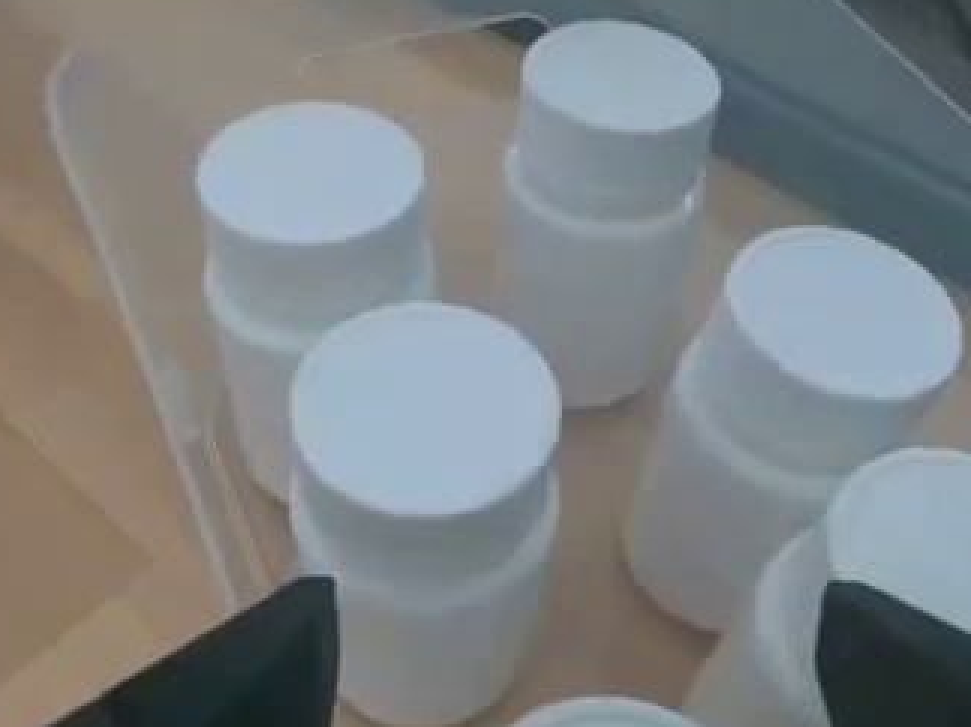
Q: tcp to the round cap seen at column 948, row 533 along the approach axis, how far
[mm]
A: 13 mm
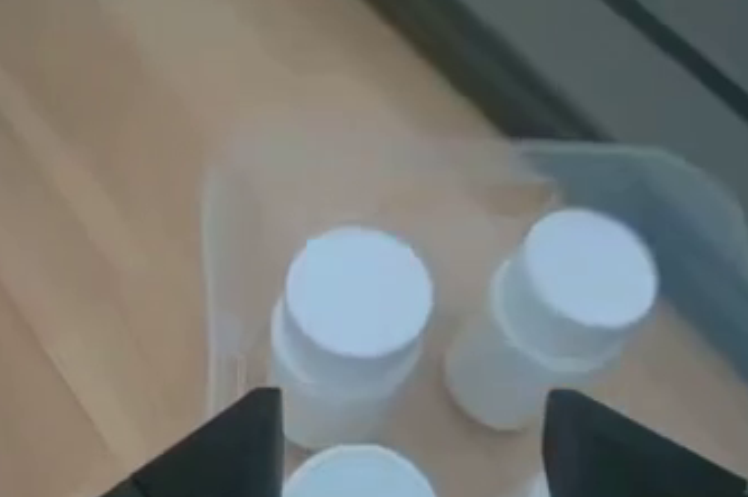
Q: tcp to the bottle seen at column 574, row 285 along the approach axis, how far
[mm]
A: 74 mm
